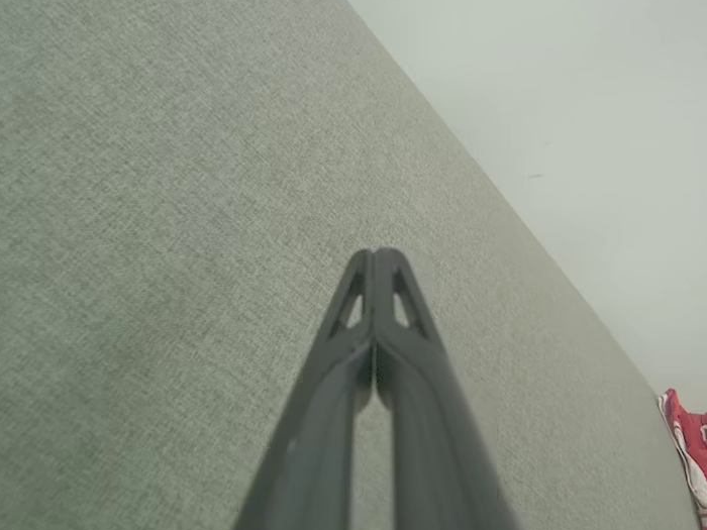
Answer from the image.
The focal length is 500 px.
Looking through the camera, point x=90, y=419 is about 13.5 cm away.
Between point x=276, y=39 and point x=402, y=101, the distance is 13.1 cm.
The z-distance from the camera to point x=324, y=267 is 21.7 cm.
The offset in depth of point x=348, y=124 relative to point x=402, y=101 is -8.7 cm.
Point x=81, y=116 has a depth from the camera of 16.3 cm.
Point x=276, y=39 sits 26.6 cm from the camera.
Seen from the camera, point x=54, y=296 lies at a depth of 13.9 cm.
